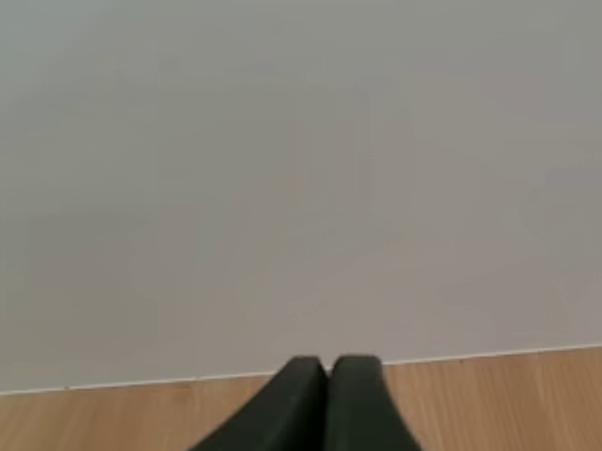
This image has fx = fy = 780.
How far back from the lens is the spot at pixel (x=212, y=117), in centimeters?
42.1 centimeters

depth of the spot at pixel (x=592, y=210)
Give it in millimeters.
433 millimeters

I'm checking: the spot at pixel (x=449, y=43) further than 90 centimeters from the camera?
no

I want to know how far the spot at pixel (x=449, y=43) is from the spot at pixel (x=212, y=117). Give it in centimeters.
13.1 centimeters

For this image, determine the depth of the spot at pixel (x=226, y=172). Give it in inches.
17.2 inches

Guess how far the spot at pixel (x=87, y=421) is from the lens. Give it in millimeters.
481 millimeters

